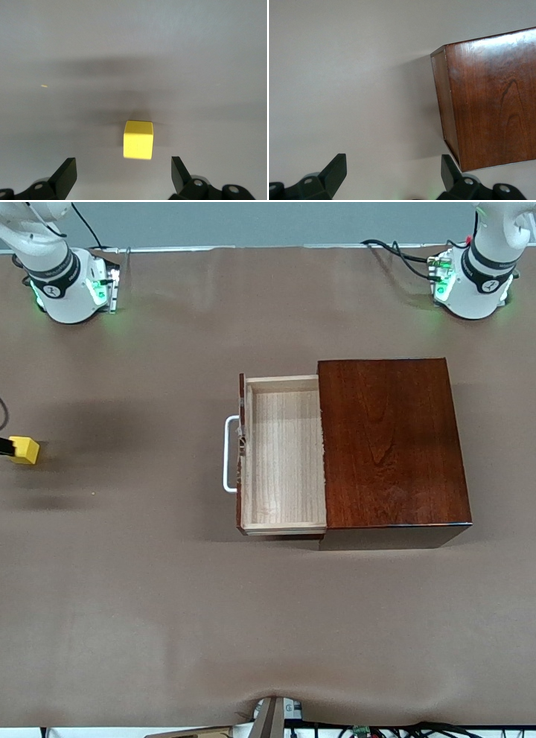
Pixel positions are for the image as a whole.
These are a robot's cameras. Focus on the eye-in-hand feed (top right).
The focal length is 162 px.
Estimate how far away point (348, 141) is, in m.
0.655
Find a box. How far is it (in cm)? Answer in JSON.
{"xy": [494, 104], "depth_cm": 40.9}
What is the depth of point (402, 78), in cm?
60.9
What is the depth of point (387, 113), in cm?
63.3
